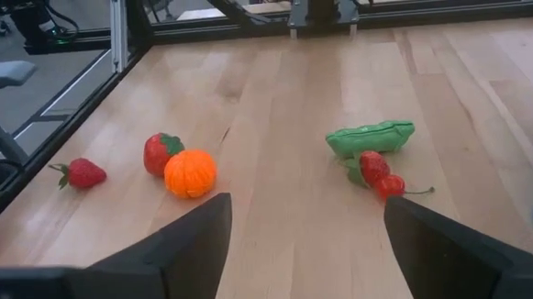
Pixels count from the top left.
Input: Relative to where the hand is now, is the green pea pod at pixel (382, 138) left or right?
[A] right [B] left
Output: A
Input: The distance from the gripper fingertips to the red fruit at pixel (84, 174) is what?
[A] 31.9 centimetres [B] 8.9 centimetres [C] 16.8 centimetres [D] 60.4 centimetres
Output: A
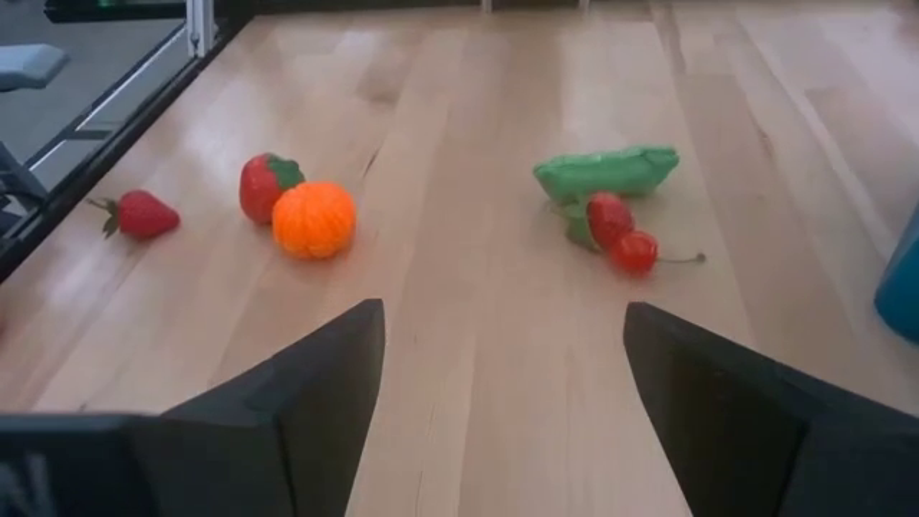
Input: Relative to where the hand is now, is the green pea pod at pixel (626, 173) left or right?
[A] right [B] left
Output: A
Input: The distance from the gripper fingertips to the red fruit at pixel (273, 174) is what?
[A] 38.5 centimetres [B] 25.0 centimetres
Output: B
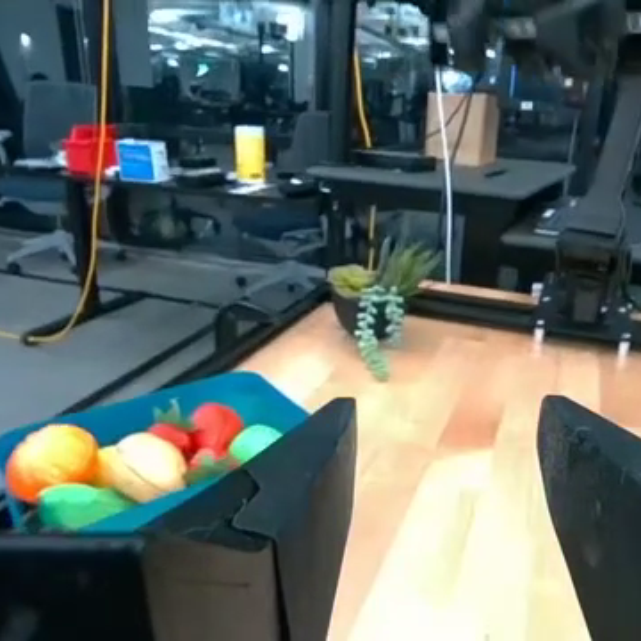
Input: Relative to where the hand is now, is the blue tupperware left or right?
[A] left [B] right
Output: A
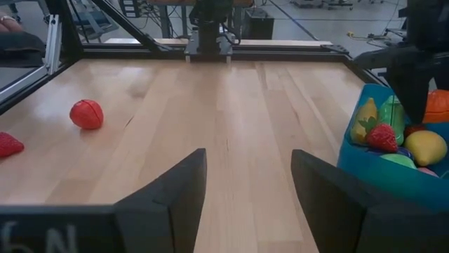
Input: Relative to where the hand is now, is the red strawberry at pixel (381, 138) left or right?
[A] right [B] left
Output: A
